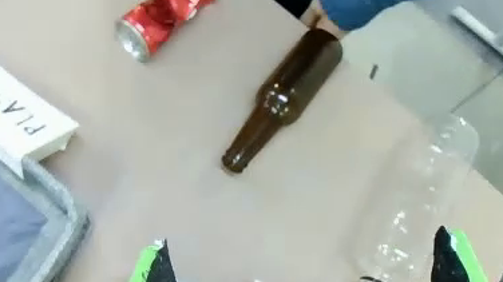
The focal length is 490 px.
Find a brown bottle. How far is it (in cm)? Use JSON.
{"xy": [301, 74], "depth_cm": 50.4}
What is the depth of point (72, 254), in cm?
40.7
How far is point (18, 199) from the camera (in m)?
0.383
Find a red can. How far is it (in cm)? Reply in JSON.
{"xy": [149, 23], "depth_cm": 46.0}
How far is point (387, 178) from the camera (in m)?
0.549
